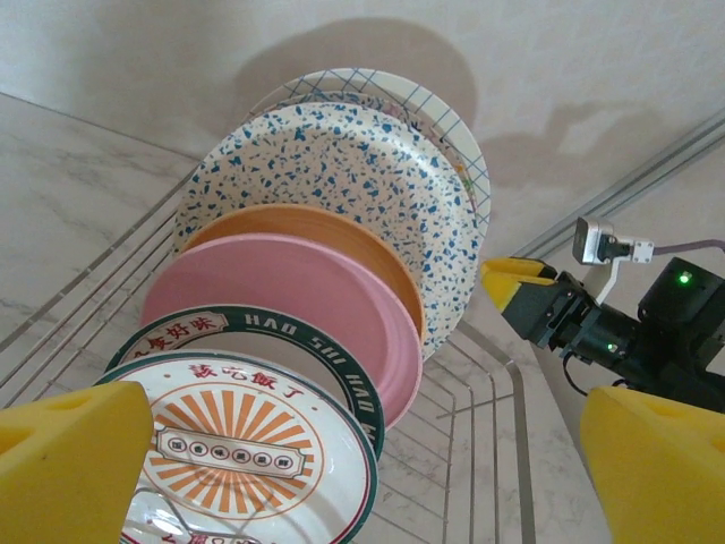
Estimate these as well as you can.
**Question:** quick q: the emblem plate at (227, 448) farther from cam than the spot at (205, 179)? Answer yes or no.
**Answer:** No.

**Question:** The spot at (77, 468): more than 0.03 m from the lens or not? Answer yes or no.
**Answer:** Yes.

**Question:** The spot at (147, 343): more than 0.14 m from the lens or not? Answer yes or no.
**Answer:** Yes.

**Question:** Along the viewing direction, how far away is the spot at (412, 502)?
**Answer:** Looks like 0.448 m.

